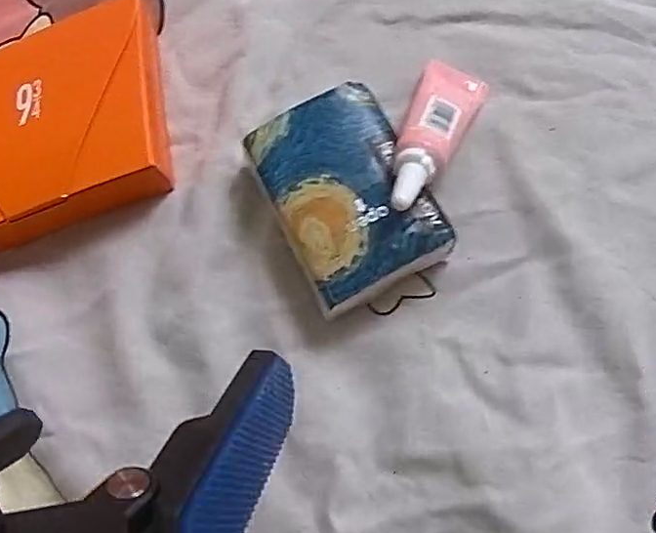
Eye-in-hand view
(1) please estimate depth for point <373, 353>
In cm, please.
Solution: 19.2 centimeters
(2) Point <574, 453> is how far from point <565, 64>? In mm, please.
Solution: 141 millimeters
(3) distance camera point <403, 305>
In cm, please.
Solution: 19.5 centimeters
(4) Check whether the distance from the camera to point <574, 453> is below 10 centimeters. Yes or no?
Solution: no
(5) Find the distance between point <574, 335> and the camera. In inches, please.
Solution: 7.2 inches
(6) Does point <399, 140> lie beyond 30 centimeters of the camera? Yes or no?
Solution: no
